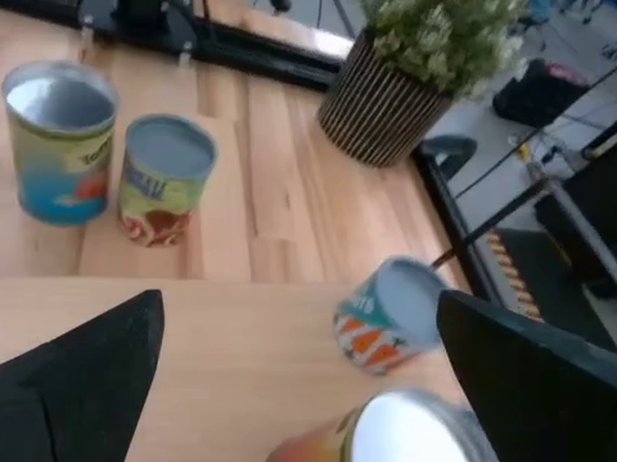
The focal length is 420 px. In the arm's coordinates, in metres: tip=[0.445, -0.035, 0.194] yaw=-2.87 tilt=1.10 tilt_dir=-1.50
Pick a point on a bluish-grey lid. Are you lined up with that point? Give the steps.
Bluish-grey lid: at (170, 146)
Where the gripper would land if it went straight down: (183, 447)
Offset right in the image ≈ -0.043 m
Offset up in the image ≈ 0.180 m
Image right, in the arm's axes = (cos(yaw), sin(yaw)) = (cos(-2.87), sin(-2.87)) = (-0.963, -0.268)
Image up, in the arm's axes = (-sin(yaw), cos(yaw)) = (0.268, -0.963)
Move = offset right * image right + offset up * image up = -0.043 * (-0.963, -0.268) + 0.180 * (0.268, -0.963) = (0.090, -0.162) m
Goal = tip + move = (0.445, -0.035) + (0.090, -0.162) = (0.535, -0.197) m
Distance to move = sqrt(0.090^2 + (-0.162)^2) = 0.185 m
Lined up (within 0.02 m)? 0.185 >= 0.02, so no
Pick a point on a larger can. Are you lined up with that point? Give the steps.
Larger can: at (58, 94)
Where the gripper would land if it went straight down: (183, 447)
Offset right in the image ≈ -0.118 m
Offset up in the image ≈ 0.181 m
Image right, in the arm's axes = (cos(yaw), sin(yaw)) = (cos(-2.87), sin(-2.87)) = (-0.963, -0.268)
Image up, in the arm's axes = (-sin(yaw), cos(yaw)) = (0.268, -0.963)
Move = offset right * image right + offset up * image up = -0.118 * (-0.963, -0.268) + 0.181 * (0.268, -0.963) = (0.162, -0.143) m
Goal = tip + move = (0.445, -0.035) + (0.162, -0.143) = (0.607, -0.178) m
Distance to move = sqrt(0.162^2 + (-0.143)^2) = 0.216 m
Lined up (within 0.02 m)? 0.216 >= 0.02, so no
